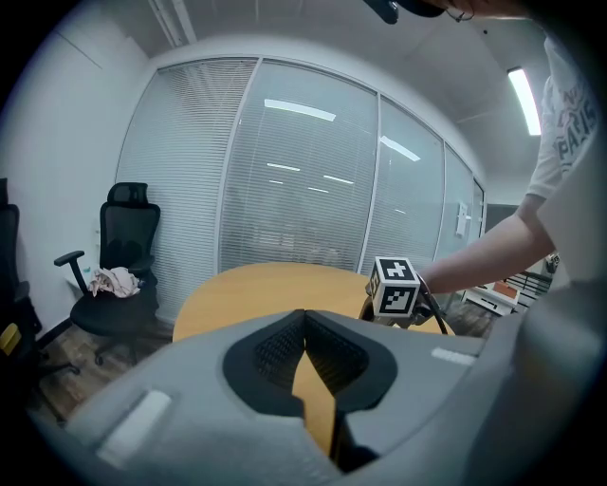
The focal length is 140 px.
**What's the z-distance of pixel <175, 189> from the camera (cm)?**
78.2 centimeters.

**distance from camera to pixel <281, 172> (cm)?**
91.3 centimeters.

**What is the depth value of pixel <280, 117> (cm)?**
83.4 centimeters.

